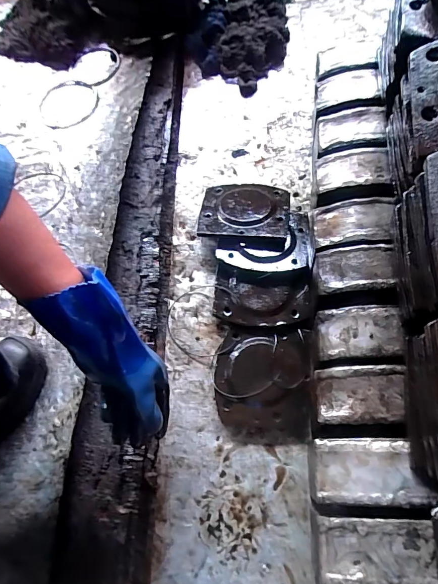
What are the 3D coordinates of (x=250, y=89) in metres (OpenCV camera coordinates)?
(0.081, -0.487, 0.914)

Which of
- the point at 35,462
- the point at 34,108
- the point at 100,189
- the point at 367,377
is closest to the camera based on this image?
the point at 367,377

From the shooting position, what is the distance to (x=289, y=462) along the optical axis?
534 millimetres

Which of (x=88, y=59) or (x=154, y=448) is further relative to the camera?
(x=88, y=59)

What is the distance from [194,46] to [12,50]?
0.50 metres

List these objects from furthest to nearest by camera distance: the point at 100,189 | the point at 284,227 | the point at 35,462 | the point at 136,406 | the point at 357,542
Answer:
the point at 100,189 > the point at 284,227 > the point at 35,462 > the point at 136,406 > the point at 357,542

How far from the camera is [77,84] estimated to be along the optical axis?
1000mm

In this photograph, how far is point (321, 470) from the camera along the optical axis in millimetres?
379

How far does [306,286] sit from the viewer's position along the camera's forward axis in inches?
24.24

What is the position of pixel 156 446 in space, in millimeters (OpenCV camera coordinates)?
(-89, 228, 569)

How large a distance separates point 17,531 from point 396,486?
1.605 ft

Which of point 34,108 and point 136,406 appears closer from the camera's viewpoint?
point 136,406

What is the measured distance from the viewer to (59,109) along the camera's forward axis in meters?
0.99

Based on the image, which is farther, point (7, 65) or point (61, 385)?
point (7, 65)

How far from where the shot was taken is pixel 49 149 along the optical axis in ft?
3.09

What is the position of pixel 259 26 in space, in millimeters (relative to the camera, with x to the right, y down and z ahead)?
(111, -686, 984)

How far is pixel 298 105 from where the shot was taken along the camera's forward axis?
844 mm

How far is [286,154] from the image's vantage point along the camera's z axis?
0.80 m

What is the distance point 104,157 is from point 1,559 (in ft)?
2.29

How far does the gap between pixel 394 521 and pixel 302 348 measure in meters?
0.29

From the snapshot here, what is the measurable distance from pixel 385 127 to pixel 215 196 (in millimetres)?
317

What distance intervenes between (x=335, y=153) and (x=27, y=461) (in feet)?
2.04

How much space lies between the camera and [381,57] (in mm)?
566
